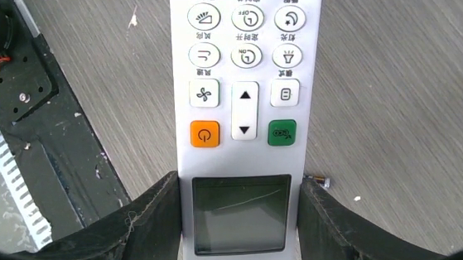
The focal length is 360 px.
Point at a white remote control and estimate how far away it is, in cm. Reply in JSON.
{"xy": [244, 16], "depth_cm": 10.7}
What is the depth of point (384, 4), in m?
0.301
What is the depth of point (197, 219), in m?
0.134
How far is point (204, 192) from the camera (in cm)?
13.0
